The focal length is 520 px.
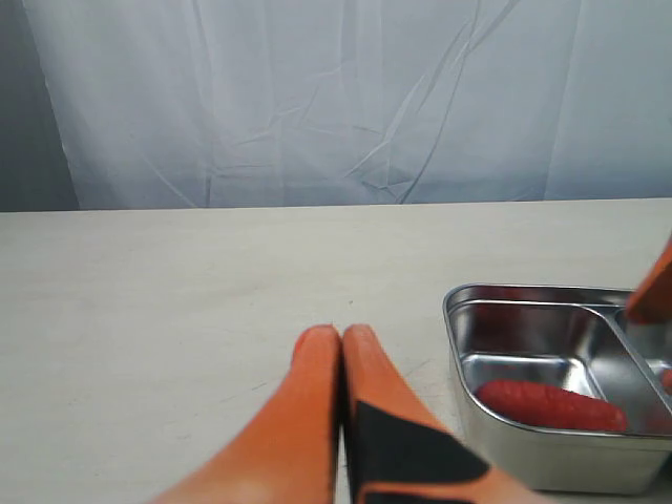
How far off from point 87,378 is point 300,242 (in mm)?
280

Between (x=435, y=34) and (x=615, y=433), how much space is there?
54.3 cm

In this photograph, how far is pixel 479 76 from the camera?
0.72m

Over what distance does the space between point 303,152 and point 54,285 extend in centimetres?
36.7

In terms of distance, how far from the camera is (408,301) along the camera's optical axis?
507 millimetres

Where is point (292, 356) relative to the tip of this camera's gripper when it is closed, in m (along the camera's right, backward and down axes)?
(-0.037, -0.313, 0.075)

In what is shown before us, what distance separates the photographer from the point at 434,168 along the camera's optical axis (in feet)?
2.56

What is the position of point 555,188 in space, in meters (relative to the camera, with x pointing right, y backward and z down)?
(0.345, -0.810, -0.063)

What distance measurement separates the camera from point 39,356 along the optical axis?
0.43m

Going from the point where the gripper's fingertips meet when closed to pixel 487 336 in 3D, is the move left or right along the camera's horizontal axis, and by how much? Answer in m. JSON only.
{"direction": "right", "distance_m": 0.127}

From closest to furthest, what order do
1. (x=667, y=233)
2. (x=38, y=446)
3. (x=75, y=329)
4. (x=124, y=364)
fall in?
(x=38, y=446) < (x=124, y=364) < (x=75, y=329) < (x=667, y=233)

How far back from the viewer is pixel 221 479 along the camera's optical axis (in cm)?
6.2

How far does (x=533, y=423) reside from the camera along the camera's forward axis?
0.34 m

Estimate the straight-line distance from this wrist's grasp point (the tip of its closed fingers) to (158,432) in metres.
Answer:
0.29

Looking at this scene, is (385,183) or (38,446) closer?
(38,446)

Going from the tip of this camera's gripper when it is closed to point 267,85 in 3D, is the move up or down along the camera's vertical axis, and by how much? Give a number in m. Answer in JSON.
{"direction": "up", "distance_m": 0.226}

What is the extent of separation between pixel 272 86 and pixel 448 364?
44.7 cm

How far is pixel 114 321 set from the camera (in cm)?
47.1

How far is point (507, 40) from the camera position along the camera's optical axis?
697 millimetres

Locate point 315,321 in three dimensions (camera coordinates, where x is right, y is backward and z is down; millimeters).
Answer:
(-17, -477, 86)

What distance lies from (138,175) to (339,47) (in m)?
0.34

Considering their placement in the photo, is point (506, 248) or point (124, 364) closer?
point (124, 364)

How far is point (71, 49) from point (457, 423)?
2.068ft

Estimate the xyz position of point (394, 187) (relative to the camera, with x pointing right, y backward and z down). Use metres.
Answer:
(0.092, -0.789, -0.064)

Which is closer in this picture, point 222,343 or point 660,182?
point 222,343

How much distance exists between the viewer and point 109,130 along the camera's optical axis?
71.4 centimetres

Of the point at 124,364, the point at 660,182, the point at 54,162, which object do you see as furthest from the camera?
the point at 660,182
